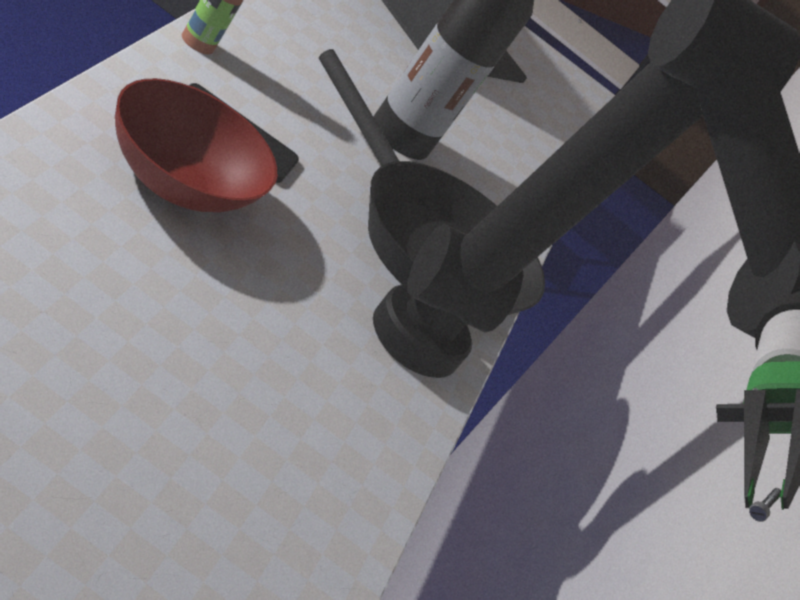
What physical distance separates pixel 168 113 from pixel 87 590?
23.45 inches

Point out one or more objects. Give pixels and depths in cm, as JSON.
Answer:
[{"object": "bowl", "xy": [192, 146], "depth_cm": 136.7}]

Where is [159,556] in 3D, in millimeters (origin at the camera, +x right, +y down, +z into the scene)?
(-181, 193, 972)

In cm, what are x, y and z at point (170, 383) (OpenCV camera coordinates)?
(-19.7, 7.2, 111.1)

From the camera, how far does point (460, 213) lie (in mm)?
1581

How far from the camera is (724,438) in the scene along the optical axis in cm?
122.3

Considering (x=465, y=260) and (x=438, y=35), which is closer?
(x=465, y=260)

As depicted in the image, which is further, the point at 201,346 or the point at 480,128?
the point at 480,128

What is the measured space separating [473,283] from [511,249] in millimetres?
66

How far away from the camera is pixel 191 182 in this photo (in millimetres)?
1332

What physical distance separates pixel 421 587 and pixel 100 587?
115.5 centimetres

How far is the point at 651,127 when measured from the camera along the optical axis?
1072 millimetres

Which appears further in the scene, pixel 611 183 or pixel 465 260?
pixel 465 260

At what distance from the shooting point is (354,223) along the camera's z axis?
146.0 centimetres

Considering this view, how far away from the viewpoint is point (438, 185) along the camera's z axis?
156.8 cm

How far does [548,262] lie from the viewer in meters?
3.665

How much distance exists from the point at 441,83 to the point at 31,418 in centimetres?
75.9

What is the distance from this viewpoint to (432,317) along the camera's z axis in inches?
51.33
